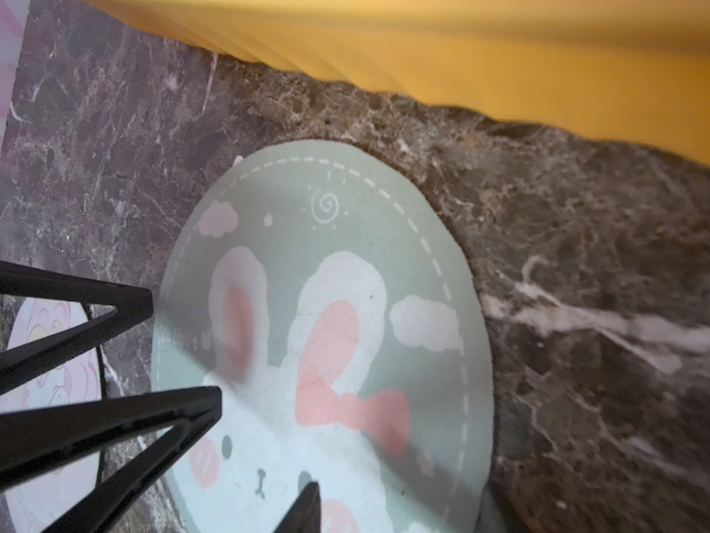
Estimate the camera's range to point x=43, y=507.
260 millimeters
Estimate the camera's range to point x=306, y=352.
137 millimeters
Estimate the camera's range to point x=33, y=442.
93 millimeters
Estimate the camera's range to point x=538, y=323.
89 millimeters
Estimate the camera's range to point x=21, y=203.
343 millimeters
Estimate the camera's range to point x=222, y=318.
169 millimeters
Looking at this photo, what's the depth of point x=288, y=449?
139 millimeters
